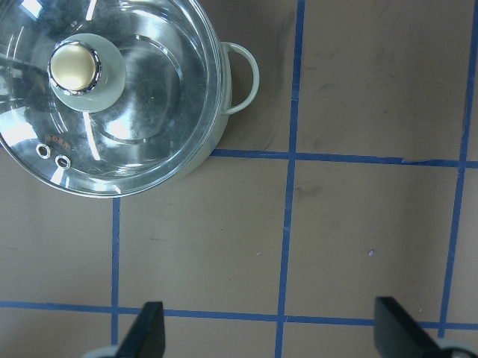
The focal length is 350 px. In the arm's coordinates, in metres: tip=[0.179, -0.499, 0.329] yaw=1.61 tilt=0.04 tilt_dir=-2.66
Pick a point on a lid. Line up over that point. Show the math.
Lid: at (112, 82)
Going straight down, the gripper lands at: (254, 207)
Offset right in the picture ≈ -0.124 m
Offset up in the picture ≈ 0.137 m
Picture right, in the arm's axes = (cos(yaw), sin(yaw)) = (cos(1.61), sin(1.61)) = (-0.039, 0.999)
Picture up, in the arm's axes = (-sin(yaw), cos(yaw)) = (-0.999, -0.039)
Move = offset right · picture right + offset up · picture up = -0.124 · (-0.039, 0.999) + 0.137 · (-0.999, -0.039) = (-0.132, -0.129) m
New position = tip + move = (0.179, -0.499) + (-0.132, -0.129) = (0.047, -0.628) m
Length of the move = √((-0.132)² + (-0.129)²) = 0.185 m
Lined up before the move (within 0.02 m)? 0.185 ≥ 0.02, so no
